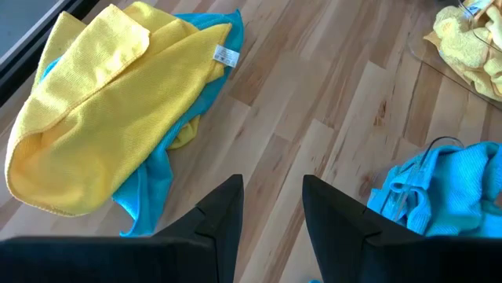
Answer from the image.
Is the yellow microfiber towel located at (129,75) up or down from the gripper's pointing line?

Up

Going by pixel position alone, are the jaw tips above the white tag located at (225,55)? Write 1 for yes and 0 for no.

0

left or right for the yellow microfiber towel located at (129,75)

Left

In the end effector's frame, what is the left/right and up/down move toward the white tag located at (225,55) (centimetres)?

4.8 centimetres to the left; 5.0 centimetres up

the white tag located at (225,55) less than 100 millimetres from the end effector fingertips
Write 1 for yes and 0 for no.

0

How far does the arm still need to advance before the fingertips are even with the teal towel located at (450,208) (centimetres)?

Approximately 13.4 centimetres

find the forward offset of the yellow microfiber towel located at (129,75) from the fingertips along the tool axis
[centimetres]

Approximately 20.0 centimetres

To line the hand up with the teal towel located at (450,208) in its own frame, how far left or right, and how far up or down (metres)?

0.202 metres to the right; 0.102 metres down

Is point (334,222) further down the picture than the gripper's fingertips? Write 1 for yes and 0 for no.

1

